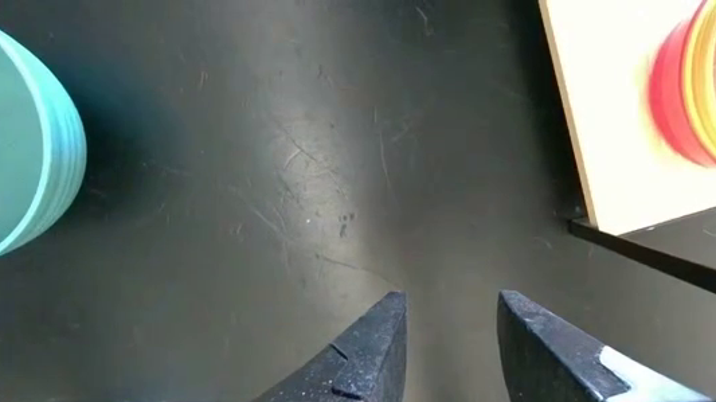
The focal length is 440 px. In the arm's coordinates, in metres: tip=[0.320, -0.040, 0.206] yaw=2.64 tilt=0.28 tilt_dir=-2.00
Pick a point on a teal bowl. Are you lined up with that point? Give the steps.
Teal bowl: at (57, 149)
Going straight down, the gripper lands at: (441, 244)
Offset right in the picture ≈ -0.213 m
Offset up in the picture ≈ 0.059 m
Picture right, in the arm's axes = (cos(yaw), sin(yaw)) = (cos(2.64), sin(2.64)) = (-0.877, 0.481)
Picture up, in the arm's axes = (-sin(yaw), cos(yaw)) = (-0.481, -0.877)
Move = offset right × picture right + offset up × picture up = -0.213 × (-0.877, 0.481) + 0.059 × (-0.481, -0.877) = (0.158, -0.154) m
Target = tip + move = (0.320, -0.040) + (0.158, -0.154) = (0.478, -0.194) m
Distance to move = √(0.158² + (-0.154)²) = 0.221 m
Lined up (within 0.02 m)? 0.221 ≥ 0.02, so no
